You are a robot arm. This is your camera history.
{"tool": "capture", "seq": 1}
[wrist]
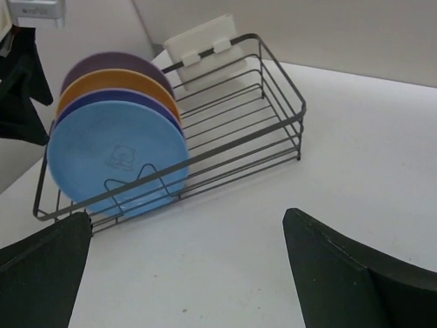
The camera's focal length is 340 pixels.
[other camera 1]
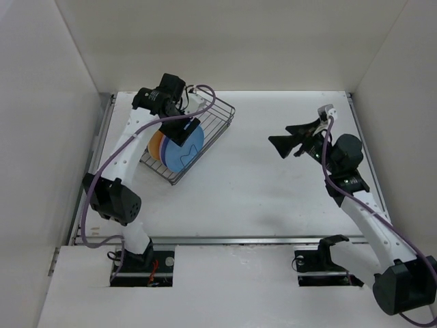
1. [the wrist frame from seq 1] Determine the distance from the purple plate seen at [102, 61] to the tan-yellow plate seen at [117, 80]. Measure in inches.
3 in
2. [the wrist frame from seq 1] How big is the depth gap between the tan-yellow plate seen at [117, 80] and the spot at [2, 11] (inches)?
8 in
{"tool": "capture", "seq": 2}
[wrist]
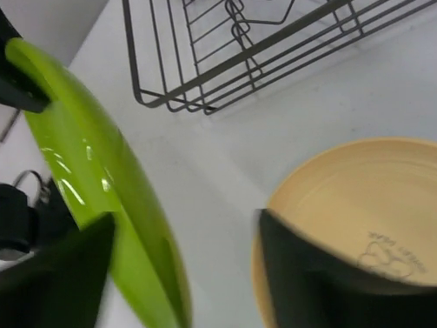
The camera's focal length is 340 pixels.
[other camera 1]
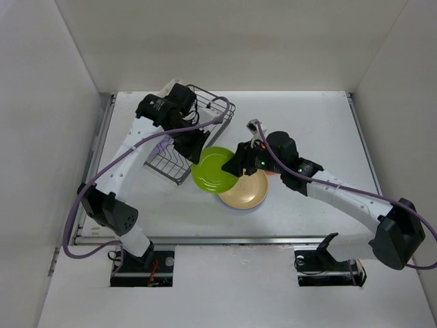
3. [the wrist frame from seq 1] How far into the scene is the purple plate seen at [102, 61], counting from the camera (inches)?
21 in
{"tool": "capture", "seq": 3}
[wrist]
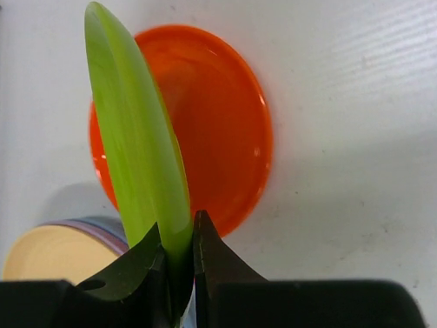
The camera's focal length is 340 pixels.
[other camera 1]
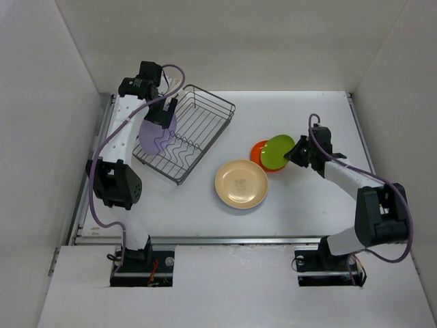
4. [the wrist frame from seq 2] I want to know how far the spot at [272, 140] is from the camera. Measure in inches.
14 in
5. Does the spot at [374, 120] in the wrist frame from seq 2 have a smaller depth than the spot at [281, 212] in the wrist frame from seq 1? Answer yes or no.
Yes
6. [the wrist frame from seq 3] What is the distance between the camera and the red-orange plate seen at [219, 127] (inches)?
9 in
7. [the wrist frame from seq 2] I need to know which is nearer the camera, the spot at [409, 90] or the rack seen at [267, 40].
The rack seen at [267, 40]
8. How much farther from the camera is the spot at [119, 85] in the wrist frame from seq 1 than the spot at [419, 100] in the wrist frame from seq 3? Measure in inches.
12 in
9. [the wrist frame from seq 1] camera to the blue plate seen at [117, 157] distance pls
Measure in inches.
19 in
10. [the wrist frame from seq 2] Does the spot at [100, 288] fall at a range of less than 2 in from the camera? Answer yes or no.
No
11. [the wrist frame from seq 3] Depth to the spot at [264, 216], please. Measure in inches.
9 in
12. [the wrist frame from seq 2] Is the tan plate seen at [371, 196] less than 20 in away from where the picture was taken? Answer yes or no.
Yes
